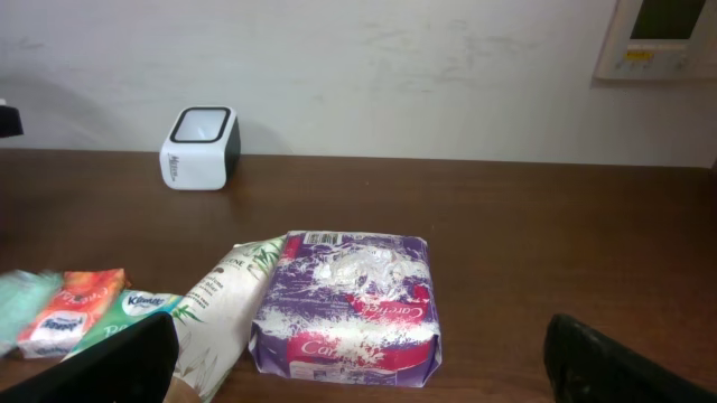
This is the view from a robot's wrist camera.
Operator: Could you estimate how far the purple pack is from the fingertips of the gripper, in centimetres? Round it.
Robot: 15 cm.
